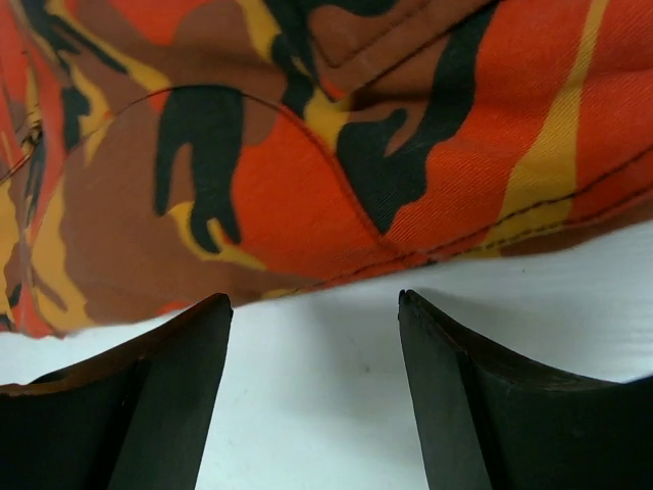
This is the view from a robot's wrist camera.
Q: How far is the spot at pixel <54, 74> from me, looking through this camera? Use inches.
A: 8.0
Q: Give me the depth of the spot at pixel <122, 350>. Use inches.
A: 3.6
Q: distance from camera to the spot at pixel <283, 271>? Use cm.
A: 14.3
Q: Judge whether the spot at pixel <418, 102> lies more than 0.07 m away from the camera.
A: yes
